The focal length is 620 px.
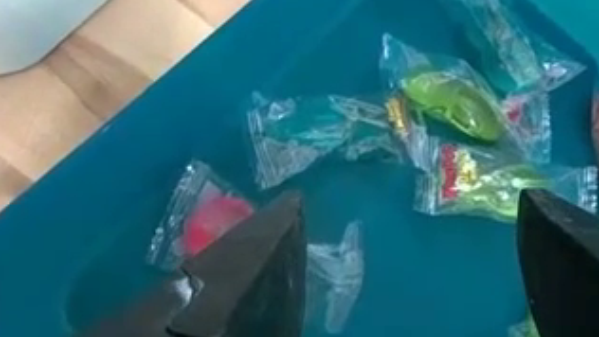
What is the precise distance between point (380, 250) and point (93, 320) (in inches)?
3.99

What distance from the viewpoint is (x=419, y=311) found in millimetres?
232

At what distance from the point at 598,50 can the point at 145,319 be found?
0.879 ft

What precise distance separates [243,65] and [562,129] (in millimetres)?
144

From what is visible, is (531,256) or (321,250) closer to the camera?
(531,256)

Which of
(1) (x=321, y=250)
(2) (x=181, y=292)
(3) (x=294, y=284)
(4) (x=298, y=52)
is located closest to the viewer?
(2) (x=181, y=292)

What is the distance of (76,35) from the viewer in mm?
244

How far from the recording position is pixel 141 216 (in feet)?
0.739

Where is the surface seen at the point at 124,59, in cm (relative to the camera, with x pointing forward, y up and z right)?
(24.4, 4.2, -6.7)

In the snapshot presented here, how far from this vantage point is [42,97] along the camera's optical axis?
9.27 inches

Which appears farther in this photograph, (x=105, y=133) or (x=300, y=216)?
(x=105, y=133)

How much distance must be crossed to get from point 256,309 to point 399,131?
0.571ft

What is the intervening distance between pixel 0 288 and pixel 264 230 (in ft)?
0.368

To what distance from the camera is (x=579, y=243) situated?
0.269 feet

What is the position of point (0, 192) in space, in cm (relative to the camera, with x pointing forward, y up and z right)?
(22.4, -0.7, -10.1)

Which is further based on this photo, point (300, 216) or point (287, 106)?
point (287, 106)

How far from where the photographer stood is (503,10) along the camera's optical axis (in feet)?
0.843

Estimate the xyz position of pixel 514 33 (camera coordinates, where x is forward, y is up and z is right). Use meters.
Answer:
(0.251, 0.058, 0.091)

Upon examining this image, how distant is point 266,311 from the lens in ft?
0.249

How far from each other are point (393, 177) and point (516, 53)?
0.074 m

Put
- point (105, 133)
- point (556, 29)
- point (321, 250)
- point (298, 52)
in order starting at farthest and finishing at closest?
point (556, 29), point (298, 52), point (321, 250), point (105, 133)

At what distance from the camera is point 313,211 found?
0.770 ft

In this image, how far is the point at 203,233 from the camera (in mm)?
220
